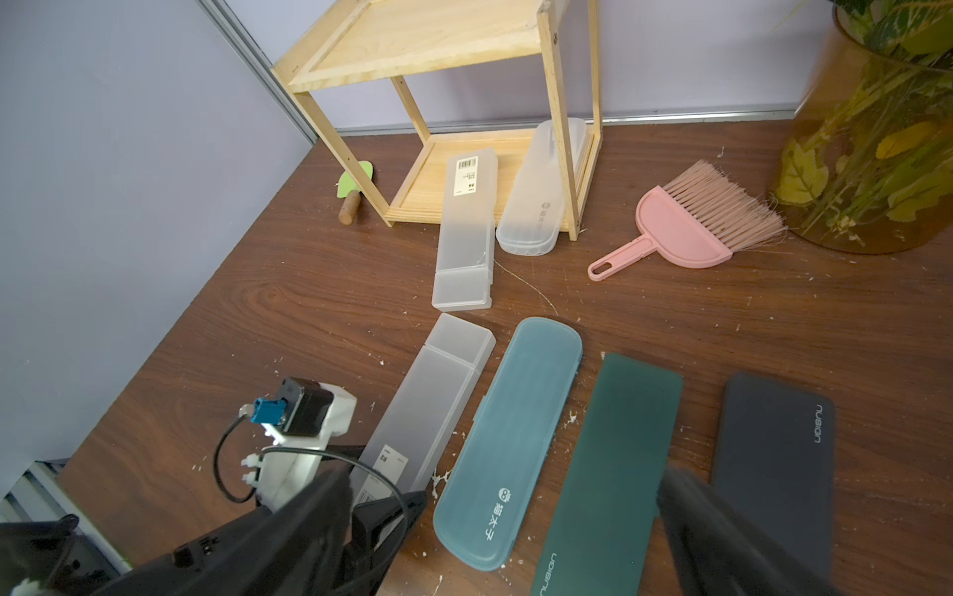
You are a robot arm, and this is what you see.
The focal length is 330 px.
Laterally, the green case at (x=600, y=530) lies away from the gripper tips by 83 mm right.
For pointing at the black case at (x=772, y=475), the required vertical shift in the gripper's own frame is down.
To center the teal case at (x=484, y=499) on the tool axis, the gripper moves 8 mm left and 195 mm down.
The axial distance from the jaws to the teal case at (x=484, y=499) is 130 mm.
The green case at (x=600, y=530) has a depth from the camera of 260 mm.
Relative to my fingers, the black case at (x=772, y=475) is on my right.
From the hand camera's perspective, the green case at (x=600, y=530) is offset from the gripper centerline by 178 mm down.
